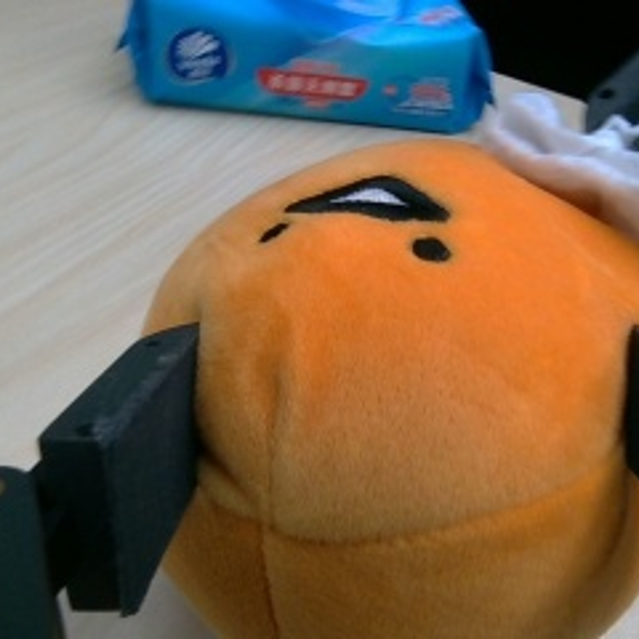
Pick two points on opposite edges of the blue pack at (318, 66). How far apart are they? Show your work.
True span ≈ 19.8 cm
Edges: (134, 66), (491, 66)
Span in the image = 491 - 134 = 357 px
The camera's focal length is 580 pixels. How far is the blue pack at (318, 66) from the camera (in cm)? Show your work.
Depth = focal length × true span / span in the image = 580 × 19.8 / 357 = 32.2 cm
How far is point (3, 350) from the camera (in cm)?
18.6
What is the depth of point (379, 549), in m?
0.071
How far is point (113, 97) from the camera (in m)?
0.321
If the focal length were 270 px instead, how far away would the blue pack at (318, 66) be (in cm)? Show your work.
Depth = focal length × true span / span in the image = 270 × 19.8 / 357 = 15.0 cm
